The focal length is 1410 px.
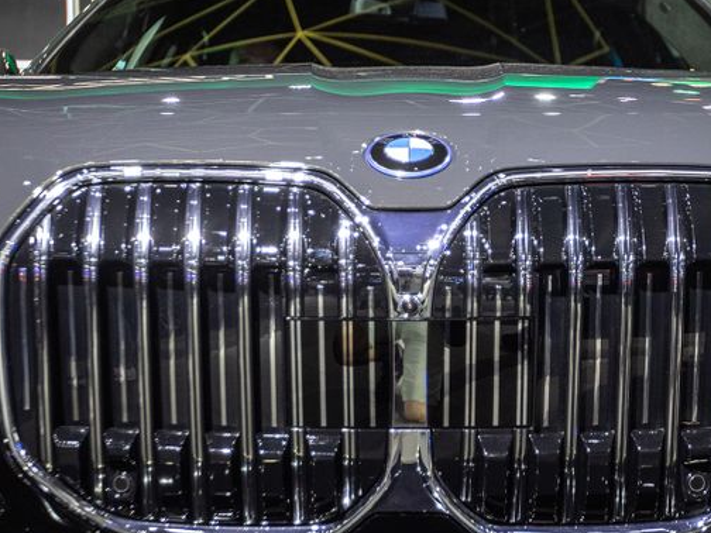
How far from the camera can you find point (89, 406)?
1854 mm

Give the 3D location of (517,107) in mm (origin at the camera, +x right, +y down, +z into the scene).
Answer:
(229, -225, 1993)

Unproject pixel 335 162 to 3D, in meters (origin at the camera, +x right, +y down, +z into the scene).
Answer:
(-0.03, -0.14, 1.88)

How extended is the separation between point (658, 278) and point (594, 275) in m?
0.09

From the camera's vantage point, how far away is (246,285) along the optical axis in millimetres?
1824

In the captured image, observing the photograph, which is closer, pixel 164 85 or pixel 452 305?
pixel 452 305

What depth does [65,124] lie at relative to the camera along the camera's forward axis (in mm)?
1972

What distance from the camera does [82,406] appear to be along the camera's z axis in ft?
6.11

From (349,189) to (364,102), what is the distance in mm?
209

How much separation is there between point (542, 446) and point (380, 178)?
1.34 ft

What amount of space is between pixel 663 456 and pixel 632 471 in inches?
1.8

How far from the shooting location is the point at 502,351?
5.97ft

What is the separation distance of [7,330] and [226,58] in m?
1.55

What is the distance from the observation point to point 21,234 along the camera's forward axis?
1.86m

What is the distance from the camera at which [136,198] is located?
73.8 inches

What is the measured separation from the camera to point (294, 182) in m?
1.86

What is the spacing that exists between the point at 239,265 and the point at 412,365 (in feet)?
0.85

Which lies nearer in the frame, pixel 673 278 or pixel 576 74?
pixel 673 278

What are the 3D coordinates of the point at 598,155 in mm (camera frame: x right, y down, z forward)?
(326, -148, 1879)

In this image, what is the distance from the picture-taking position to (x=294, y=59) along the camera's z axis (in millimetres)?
3197

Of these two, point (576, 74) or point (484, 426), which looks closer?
point (484, 426)
